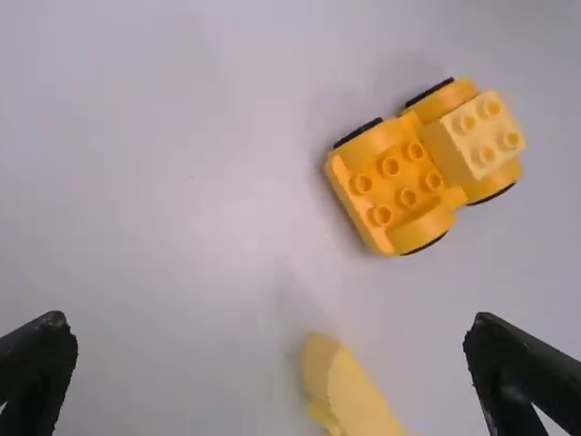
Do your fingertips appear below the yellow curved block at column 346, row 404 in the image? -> No.
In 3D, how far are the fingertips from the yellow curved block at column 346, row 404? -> ~90 millimetres.
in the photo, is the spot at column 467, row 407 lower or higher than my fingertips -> Lower.
